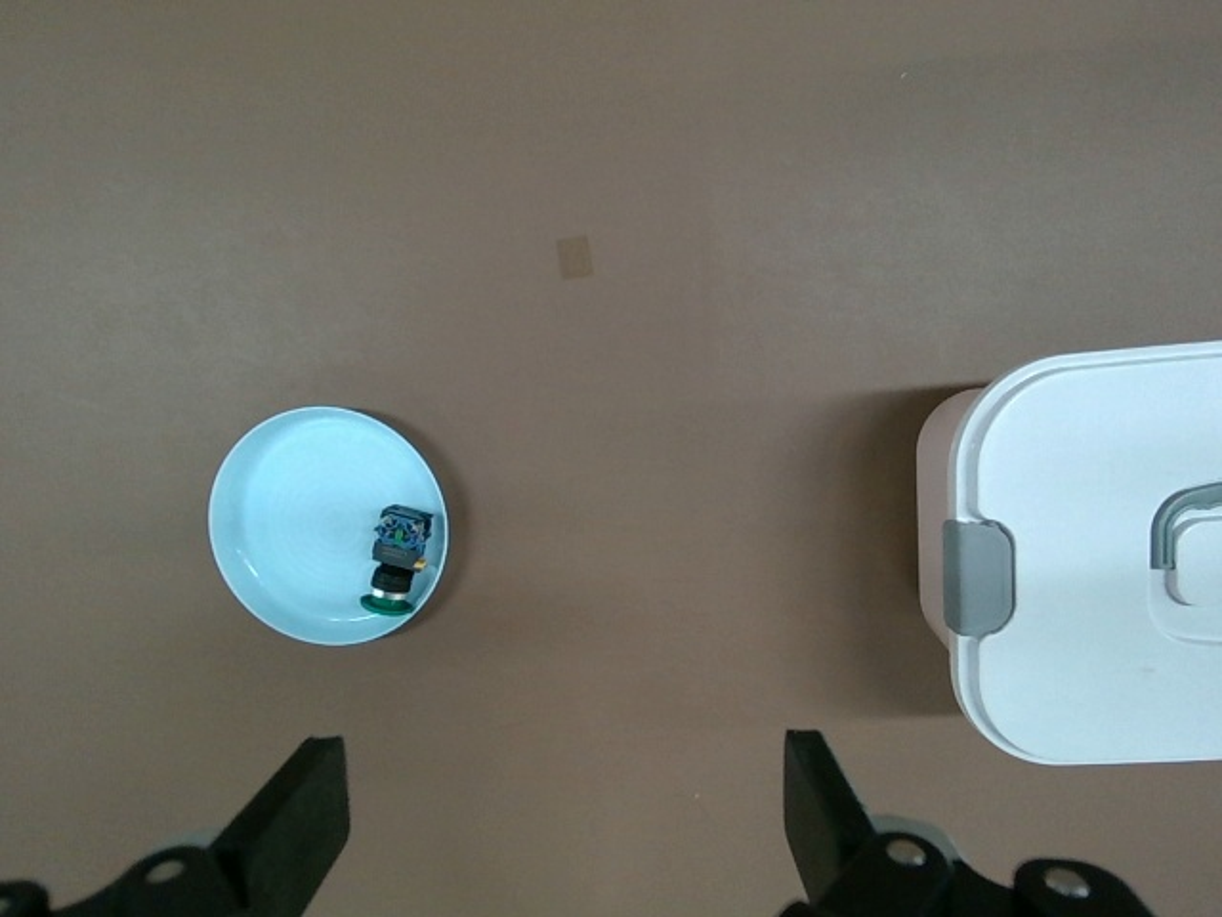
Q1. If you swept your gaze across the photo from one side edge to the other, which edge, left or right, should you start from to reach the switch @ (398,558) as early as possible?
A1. left

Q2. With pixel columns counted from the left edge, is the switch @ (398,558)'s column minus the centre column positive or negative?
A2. negative

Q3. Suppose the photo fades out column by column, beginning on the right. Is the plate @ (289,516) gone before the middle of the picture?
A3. no

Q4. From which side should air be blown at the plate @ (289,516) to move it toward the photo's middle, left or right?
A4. left

